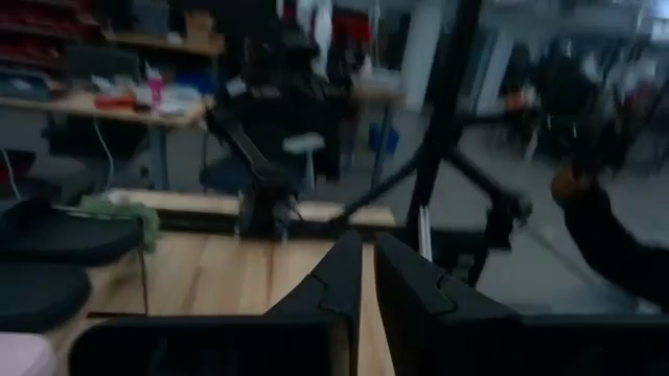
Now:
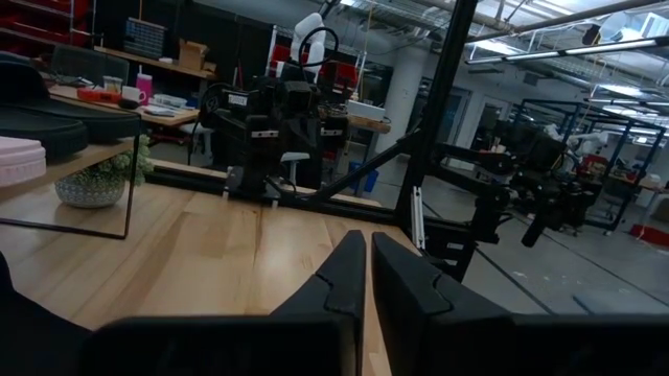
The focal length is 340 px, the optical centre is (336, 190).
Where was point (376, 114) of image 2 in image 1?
[392, 80]
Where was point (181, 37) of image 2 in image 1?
[185, 8]
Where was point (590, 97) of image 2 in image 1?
[637, 24]
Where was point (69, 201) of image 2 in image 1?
hidden
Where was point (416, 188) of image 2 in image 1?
[423, 207]
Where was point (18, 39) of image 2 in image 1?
[32, 36]
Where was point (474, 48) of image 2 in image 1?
out of view
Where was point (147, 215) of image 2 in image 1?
[165, 281]
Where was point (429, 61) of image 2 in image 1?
[447, 5]
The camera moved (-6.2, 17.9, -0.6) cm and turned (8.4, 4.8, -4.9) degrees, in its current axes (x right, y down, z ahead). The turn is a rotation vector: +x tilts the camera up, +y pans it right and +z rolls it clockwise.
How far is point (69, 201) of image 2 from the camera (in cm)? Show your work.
Same point in image 1: hidden, so can't triangulate
Depth by eye ~ 51.7 cm
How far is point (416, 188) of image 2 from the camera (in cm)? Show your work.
Same point in image 1: (423, 207)
Lens distortion: small
Corrected for the turn = (423, 207) rotated by (-8.4, -4.8, 4.9) degrees = (391, 263)
Parallax in y = 263 - 188 = 75 px
Pixels from centre = 263 - 190 = 73 px
Depth = (focal length * move down - pixels from centre * move ahead) / parallax = (340 * 17.9 - 73 * (-0.6)) / 75 = (6086 - (-43.8)) / 75 = 6129.8 / 75 = 81.7 cm
